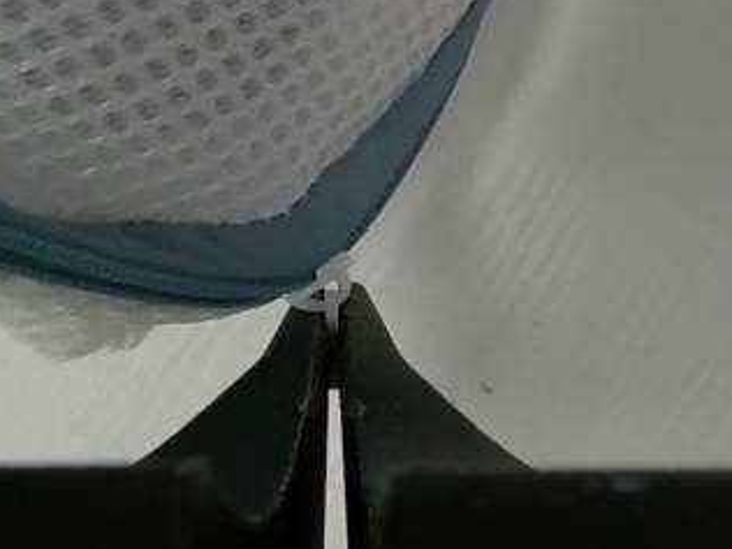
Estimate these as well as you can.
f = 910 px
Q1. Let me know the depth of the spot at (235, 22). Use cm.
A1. approximately 10 centimeters

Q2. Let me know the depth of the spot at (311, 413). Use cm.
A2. approximately 10 centimeters

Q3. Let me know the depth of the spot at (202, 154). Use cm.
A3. approximately 11 centimeters

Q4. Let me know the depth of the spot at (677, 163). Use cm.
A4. approximately 19 centimeters

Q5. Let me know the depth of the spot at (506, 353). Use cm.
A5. approximately 20 centimeters

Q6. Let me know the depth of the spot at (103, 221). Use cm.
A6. approximately 11 centimeters

